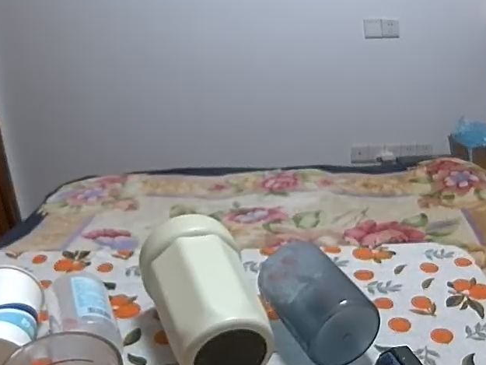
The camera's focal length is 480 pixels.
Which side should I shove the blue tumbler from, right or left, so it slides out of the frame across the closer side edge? Left.
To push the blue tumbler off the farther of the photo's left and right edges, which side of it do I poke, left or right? Right.
